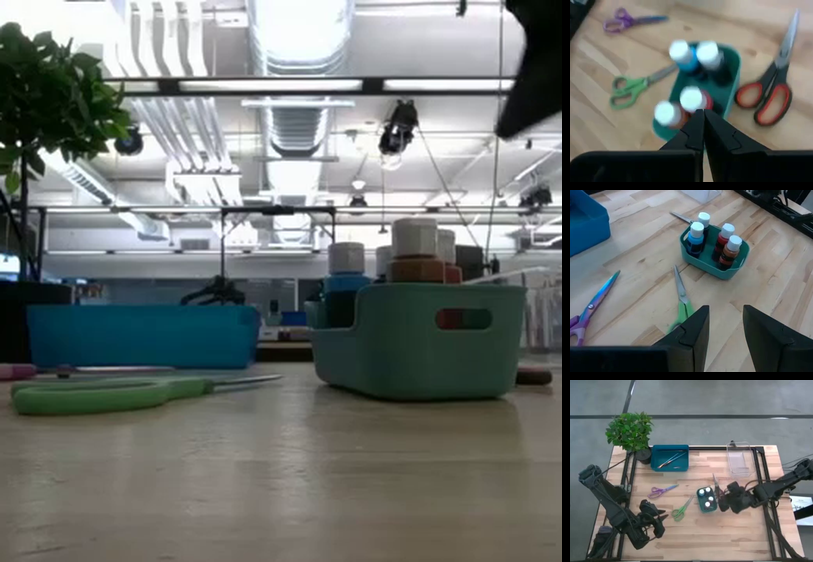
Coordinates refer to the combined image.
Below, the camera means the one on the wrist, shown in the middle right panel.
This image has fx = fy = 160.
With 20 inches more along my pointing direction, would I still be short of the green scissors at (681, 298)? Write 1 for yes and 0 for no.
0
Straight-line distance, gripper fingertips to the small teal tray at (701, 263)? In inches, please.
10.6 inches
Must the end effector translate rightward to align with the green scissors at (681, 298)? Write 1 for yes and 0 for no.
0
